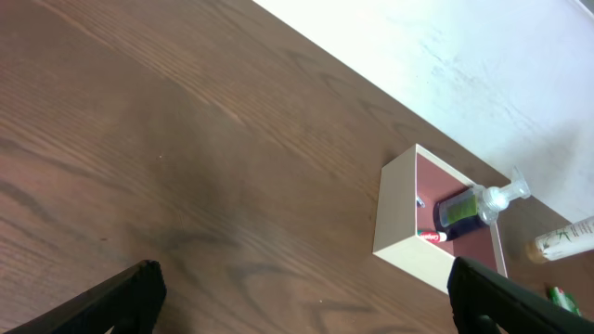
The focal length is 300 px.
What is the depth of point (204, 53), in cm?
51.5
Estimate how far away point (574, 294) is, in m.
0.711
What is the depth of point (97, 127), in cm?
36.4
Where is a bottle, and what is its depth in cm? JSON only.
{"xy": [465, 212], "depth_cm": 52.9}
